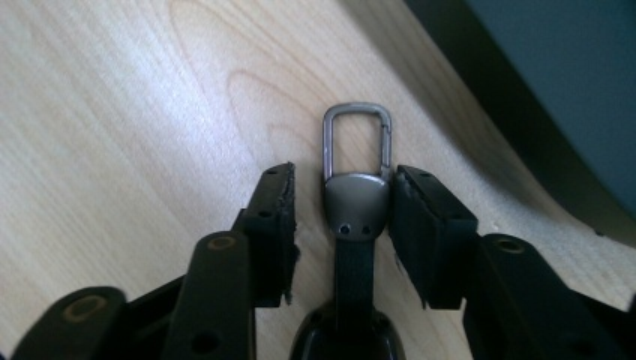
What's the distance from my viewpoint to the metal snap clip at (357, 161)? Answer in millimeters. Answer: 107 mm
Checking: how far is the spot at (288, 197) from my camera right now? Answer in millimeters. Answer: 85 mm
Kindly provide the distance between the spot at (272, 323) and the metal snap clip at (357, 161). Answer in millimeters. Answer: 65 mm
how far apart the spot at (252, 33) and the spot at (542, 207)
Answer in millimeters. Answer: 109 mm
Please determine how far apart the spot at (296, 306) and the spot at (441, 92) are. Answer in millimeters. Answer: 87 mm
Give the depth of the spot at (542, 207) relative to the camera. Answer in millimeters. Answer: 106 mm
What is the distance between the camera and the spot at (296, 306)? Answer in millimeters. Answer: 115 mm
